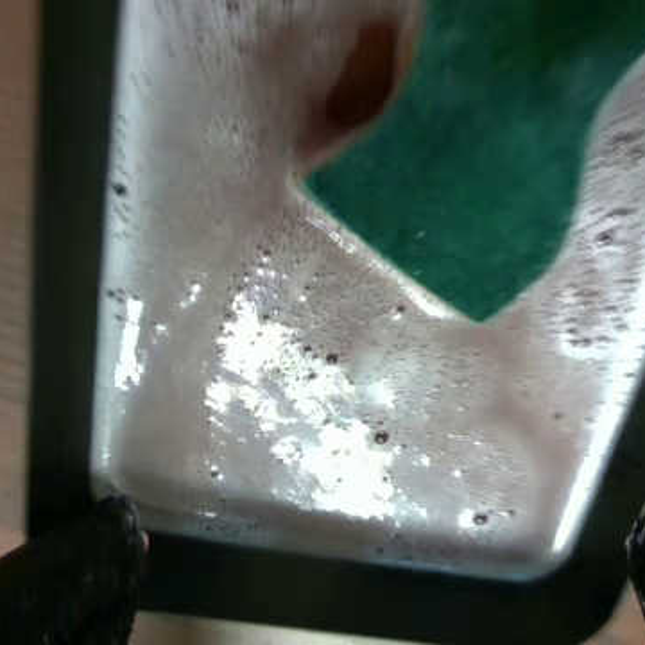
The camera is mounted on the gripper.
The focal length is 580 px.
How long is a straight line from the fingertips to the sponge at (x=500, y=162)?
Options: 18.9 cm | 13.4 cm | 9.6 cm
9.6 cm
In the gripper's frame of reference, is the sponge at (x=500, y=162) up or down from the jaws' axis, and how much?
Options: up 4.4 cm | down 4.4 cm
up 4.4 cm
